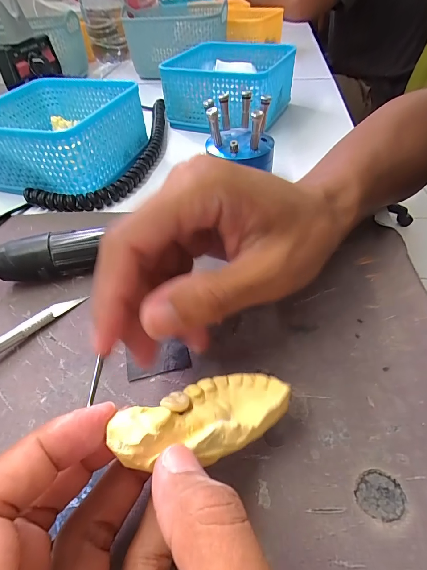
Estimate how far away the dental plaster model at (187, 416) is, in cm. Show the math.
Endpoints: (114, 456), (290, 388)
True span ≈ 6.9 cm
Apparent span = sqrt((290 - 114)^2 + (456 - 388)^2) = 189 px
Focal length ≈ 320 px
Distance = focal length * true span / apparent span = 320 * 6.9 / 189 = 11.7 cm
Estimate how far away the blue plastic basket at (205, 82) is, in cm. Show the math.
Endpoints: (161, 84), (292, 84)
True span ≈ 16.4 cm
Apparent span = 292 - 161 = 131 px
Distance = focal length * true span / apparent span = 320 * 16.4 / 131 = 40.1 cm
